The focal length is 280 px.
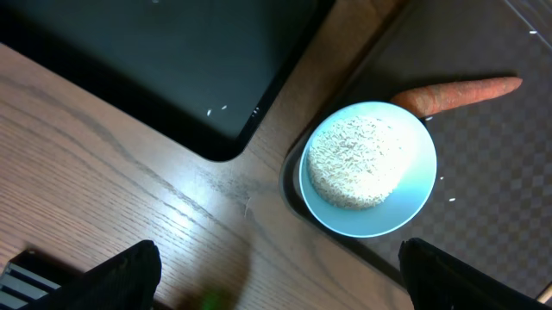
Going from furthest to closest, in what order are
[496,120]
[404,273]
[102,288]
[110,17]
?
1. [496,120]
2. [110,17]
3. [404,273]
4. [102,288]

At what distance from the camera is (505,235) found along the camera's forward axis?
1.024 feet

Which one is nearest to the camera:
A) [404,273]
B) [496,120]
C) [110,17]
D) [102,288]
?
[102,288]

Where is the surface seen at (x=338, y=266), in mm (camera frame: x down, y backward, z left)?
(124, -311, -67)

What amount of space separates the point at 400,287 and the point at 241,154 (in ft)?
0.76

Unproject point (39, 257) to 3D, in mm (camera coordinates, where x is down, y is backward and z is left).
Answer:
(106, -288, 249)

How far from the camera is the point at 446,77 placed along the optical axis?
27.2 cm

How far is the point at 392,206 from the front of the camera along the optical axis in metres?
0.27

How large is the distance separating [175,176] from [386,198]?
0.694 feet

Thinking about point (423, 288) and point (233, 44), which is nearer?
point (423, 288)

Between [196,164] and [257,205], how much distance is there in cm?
7.5

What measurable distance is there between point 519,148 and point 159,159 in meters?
0.37

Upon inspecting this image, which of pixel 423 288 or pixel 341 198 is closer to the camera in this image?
pixel 423 288

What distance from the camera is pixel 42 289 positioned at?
0.28m

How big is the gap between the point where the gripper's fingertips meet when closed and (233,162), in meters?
0.19

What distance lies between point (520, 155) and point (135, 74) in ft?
1.30

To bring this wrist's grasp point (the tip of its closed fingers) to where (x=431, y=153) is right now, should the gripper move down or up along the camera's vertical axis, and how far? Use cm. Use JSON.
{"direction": "up", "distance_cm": 3.5}

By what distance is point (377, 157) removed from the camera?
0.27 meters

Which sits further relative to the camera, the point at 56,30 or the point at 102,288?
the point at 56,30

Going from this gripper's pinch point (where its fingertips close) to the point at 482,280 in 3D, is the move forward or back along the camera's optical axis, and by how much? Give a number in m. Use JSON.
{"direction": "back", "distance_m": 0.029}

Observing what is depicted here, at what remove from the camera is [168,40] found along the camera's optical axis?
25.2 centimetres

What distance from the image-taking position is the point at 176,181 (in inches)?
11.05

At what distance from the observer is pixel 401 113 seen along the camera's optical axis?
0.767ft

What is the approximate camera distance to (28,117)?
0.852 ft

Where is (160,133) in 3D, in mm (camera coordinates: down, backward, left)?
(-22, -268, 112)

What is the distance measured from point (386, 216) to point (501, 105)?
0.544ft

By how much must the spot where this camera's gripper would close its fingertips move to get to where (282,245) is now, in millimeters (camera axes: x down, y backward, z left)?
(64, -207, -5)
